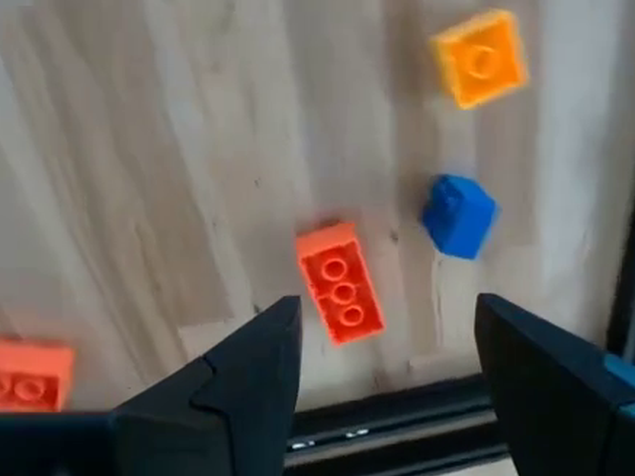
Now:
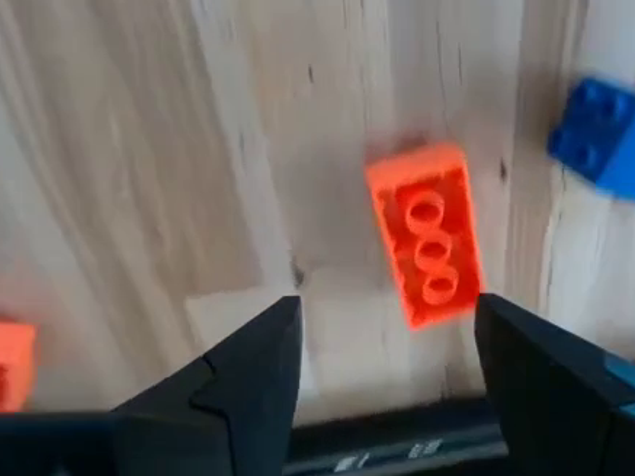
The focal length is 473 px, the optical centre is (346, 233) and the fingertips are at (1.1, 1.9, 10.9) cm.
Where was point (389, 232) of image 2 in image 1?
[311, 281]
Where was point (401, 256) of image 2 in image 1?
[322, 296]
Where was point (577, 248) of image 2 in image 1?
[456, 285]
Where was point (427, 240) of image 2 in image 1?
[339, 285]
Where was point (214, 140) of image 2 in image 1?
[196, 225]
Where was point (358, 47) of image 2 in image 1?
[287, 165]
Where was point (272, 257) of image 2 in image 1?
[238, 298]
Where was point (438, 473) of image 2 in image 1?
[373, 453]
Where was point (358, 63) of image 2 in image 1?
[287, 175]
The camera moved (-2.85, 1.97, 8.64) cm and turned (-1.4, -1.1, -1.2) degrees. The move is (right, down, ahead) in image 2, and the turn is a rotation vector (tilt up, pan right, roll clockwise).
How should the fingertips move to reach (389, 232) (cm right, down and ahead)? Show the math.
Same point in image 1: (311, 281)
Lens distortion: small
Without the rotation = (311, 281) rotated by (1.4, 1.1, 1.2) degrees = (319, 269)
Parallax in x = 319 − 389 = -70 px
Pixels from centre = 319 − 346 = -27 px
Depth = (focal length × move right − pixels from centre × move ahead) / parallax = (473 × (-2.85) − (-27) × 8.64) / (-70) = (-1348.05 − (-233.28)) / (-70) = -1114.77 / (-70) = 15.9 cm
Right of the camera = (x − centre x) × depth / focal length = (389 − 346) × 15.9 / 473 = 1.4 cm
Down from the camera = (y − centre y) × depth / focal length = (232 − 233) × 15.9 / 473 = 0.0 cm
From the fingertips = (right, down, depth) − fingertips = (1.4, 0.0, 15.9) − (1.1, 1.9, 10.9) = (0.3, -1.9, 5.0) cm
Between the fingers? no
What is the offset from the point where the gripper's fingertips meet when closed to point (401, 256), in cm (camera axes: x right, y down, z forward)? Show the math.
Same point in image 1: (322, 296)
Lens distortion: small
Without the rotation = (322, 296) rotated by (1.4, 1.1, 1.2) degrees = (330, 284)
Parallax in x = 330 − 401 = -71 px
Pixels from centre = 330 − 346 = -16 px
Depth = (focal length × move right − pixels from centre × move ahead) / parallax = (473 × (-2.85) − (-16) × 8.64) / (-71) = (-1348.05 − (-138.24)) / (-71) = -1209.81 / (-71) = 17.0 cm
Right of the camera = (x − centre x) × depth / focal length = (401 − 346) × 17.0 / 473 = 2.0 cm
Down from the camera = (y − centre y) × depth / focal length = (256 − 233) × 17.0 / 473 = 0.8 cm
From the fingertips = (right, down, depth) − fingertips = (2.0, 0.8, 17.0) − (1.1, 1.9, 10.9) = (0.9, -1.1, 6.1) cm
Between the fingers? no
